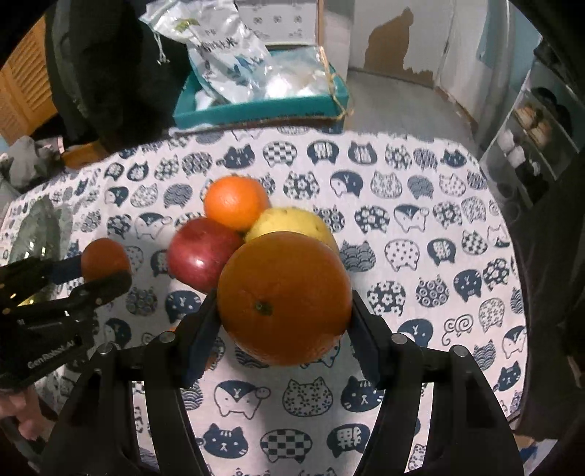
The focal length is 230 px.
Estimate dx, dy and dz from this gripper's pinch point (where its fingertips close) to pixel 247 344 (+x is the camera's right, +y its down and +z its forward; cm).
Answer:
(-1.6, 1.0, -4.0)

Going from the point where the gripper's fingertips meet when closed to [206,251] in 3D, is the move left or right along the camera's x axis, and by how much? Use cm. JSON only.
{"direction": "left", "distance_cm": 5.6}

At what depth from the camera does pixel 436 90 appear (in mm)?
1098

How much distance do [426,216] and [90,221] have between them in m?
0.42

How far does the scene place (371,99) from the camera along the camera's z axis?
3.246 feet

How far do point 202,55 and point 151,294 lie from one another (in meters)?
0.45

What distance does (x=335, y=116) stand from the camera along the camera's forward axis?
1.293ft

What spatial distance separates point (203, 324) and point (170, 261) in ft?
0.33

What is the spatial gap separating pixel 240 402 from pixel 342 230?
194 mm

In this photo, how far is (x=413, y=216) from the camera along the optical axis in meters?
0.23

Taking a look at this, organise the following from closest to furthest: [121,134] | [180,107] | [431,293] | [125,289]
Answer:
[125,289], [431,293], [180,107], [121,134]

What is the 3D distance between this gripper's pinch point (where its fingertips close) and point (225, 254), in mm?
60

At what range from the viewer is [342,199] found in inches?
9.65

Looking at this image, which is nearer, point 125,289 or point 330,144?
point 125,289

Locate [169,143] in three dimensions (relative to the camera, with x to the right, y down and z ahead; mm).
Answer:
(-161, -133, 273)

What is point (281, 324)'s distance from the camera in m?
0.08

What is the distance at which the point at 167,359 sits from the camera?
0.06 m

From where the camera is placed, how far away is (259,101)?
0.35 metres

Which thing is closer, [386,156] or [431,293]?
[431,293]

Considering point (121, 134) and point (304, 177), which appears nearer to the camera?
point (304, 177)

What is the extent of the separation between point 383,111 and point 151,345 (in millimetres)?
1229

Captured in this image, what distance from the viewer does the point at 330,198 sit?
0.807 feet

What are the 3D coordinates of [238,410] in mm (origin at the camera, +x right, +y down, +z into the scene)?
(-38, 147, 147)

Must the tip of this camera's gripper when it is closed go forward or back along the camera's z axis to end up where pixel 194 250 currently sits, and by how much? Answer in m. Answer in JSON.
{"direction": "forward", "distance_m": 0.028}

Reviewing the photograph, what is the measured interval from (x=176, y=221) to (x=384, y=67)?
162.4cm

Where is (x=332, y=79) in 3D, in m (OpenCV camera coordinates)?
(0.090, -0.285, 0.331)

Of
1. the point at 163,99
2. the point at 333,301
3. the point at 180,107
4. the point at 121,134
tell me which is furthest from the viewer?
the point at 121,134
